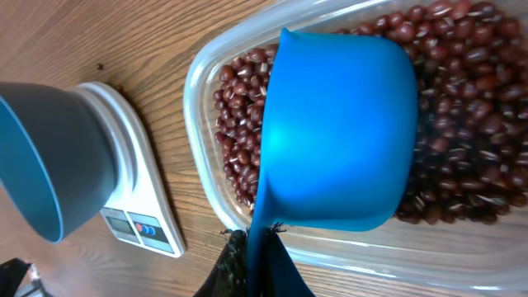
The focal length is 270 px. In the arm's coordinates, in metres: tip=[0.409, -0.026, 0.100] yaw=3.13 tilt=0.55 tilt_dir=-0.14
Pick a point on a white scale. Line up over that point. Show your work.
White scale: pixel (136, 213)
Going straight down, the gripper lands at: (346, 150)
Gap right in the image ≈ -0.237 m
Gap up in the image ≈ -0.125 m
Image right, in the arm's axes = (cos(yaw), sin(yaw)) = (cos(3.13), sin(3.13)) = (-1.000, 0.012)
Image up, in the arm's axes = (-sin(yaw), cos(yaw)) = (-0.012, -1.000)
Move = gap right × image right + gap up × image up = -0.237 × (-1.000, 0.012) + (-0.125) × (-0.012, -1.000) = (0.238, 0.122) m
Goal = tip + move = (0.409, -0.026) + (0.238, 0.122) = (0.647, 0.096) m
Distance to move = √(0.238² + 0.122²) = 0.267 m
Lined up to begin with (within 0.02 m)? 0.267 ≥ 0.02, so no
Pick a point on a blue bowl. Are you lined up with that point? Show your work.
Blue bowl: pixel (58, 169)
Going straight down, the gripper lands at: (346, 150)
Gap right in the image ≈ -0.204 m
Gap up in the image ≈ -0.027 m
Image right, in the arm's axes = (cos(yaw), sin(yaw)) = (cos(3.13), sin(3.13)) = (-1.000, 0.012)
Image up, in the arm's axes = (-sin(yaw), cos(yaw)) = (-0.012, -1.000)
Move = gap right × image right + gap up × image up = -0.204 × (-1.000, 0.012) + (-0.027) × (-0.012, -1.000) = (0.204, 0.025) m
Goal = tip + move = (0.409, -0.026) + (0.204, 0.025) = (0.613, -0.001) m
Distance to move = √(0.204² + 0.025²) = 0.206 m
Lined up (within 0.02 m)? 0.206 ≥ 0.02, so no
